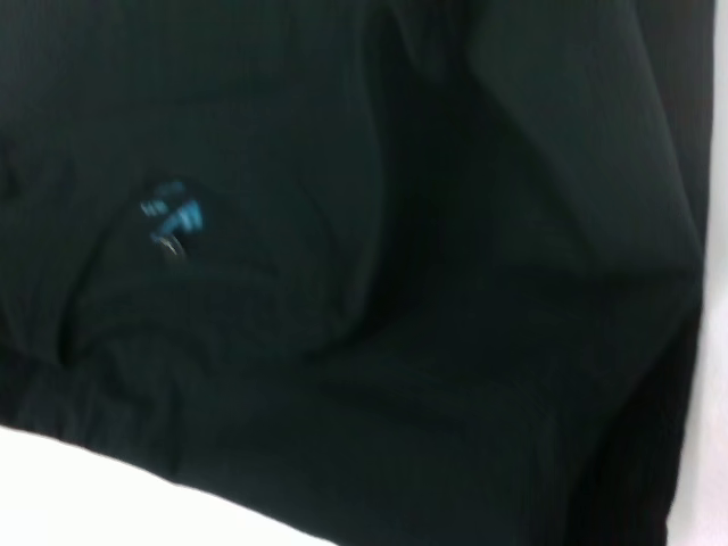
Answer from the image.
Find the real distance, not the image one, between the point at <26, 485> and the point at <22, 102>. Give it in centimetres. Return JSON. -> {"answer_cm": 22.2}
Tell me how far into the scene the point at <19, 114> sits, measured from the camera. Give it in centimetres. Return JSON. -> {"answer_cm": 40.5}
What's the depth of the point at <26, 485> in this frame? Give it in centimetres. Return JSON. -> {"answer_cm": 40.3}
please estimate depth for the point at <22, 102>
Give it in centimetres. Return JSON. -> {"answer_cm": 40.4}
